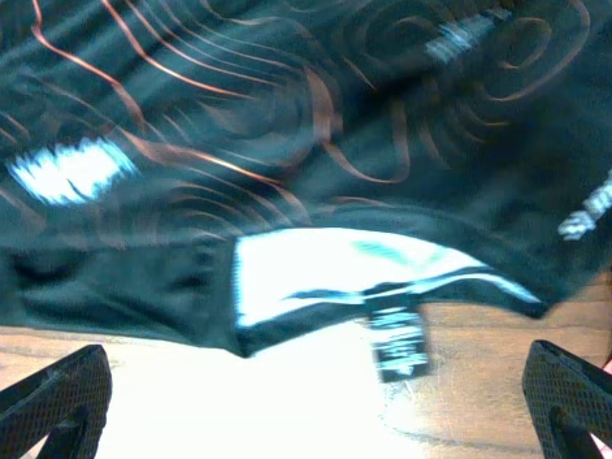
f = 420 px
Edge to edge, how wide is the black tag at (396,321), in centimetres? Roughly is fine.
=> 3 cm.
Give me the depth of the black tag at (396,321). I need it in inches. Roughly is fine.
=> 10 in.
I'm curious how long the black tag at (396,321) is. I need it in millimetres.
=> 48 mm.
